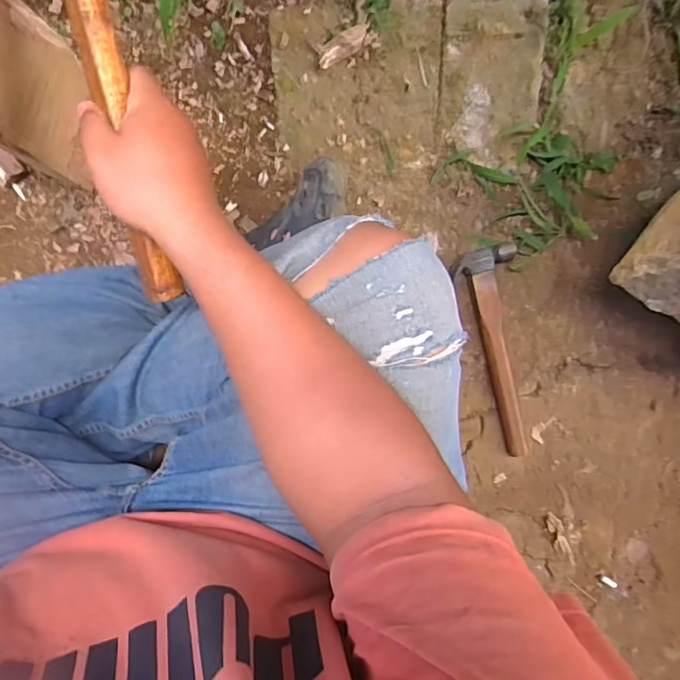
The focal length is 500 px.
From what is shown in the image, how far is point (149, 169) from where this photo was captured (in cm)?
34.4

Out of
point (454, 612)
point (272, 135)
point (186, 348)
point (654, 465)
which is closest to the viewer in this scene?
point (454, 612)

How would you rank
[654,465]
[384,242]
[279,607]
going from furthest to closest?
1. [654,465]
2. [384,242]
3. [279,607]

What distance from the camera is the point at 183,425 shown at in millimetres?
509

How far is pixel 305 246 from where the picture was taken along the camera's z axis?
0.43 m

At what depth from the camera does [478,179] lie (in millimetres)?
665

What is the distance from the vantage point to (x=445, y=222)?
0.67 m

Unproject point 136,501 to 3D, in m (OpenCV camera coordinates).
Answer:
(-0.184, 0.146, 0.432)

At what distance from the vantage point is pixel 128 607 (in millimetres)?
300

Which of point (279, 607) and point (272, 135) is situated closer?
point (279, 607)

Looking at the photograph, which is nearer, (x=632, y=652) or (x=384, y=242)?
(x=384, y=242)

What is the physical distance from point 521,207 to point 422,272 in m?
0.33

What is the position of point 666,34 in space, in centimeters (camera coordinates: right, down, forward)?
(38.1, -36.1, 66.0)

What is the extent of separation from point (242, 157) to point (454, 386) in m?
0.41

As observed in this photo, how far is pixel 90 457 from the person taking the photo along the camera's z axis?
1.616 feet

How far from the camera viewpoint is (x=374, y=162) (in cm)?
65.5

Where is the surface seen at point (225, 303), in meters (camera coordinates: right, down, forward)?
(-0.080, -0.025, 0.343)

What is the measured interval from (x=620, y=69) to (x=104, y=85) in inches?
23.89

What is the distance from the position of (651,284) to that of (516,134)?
0.24 meters

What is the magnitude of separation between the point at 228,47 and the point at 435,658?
673 millimetres

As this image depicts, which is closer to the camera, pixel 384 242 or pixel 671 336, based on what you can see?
pixel 384 242

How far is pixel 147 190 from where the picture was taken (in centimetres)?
34.4

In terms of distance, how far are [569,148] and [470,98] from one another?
0.449 ft
